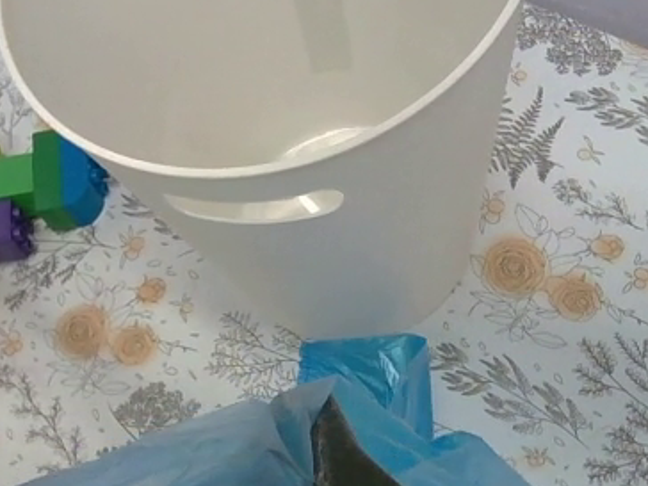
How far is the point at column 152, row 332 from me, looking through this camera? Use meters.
0.462 meters from the camera.
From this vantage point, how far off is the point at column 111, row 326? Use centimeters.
I'd estimate 46.9 centimeters.
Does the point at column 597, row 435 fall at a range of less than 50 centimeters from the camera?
Yes
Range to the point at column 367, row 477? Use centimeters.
Estimated at 9.4 centimeters.
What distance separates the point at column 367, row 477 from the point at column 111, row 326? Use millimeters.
approx 405 millimeters
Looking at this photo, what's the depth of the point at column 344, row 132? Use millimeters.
About 493 millimeters from the camera.
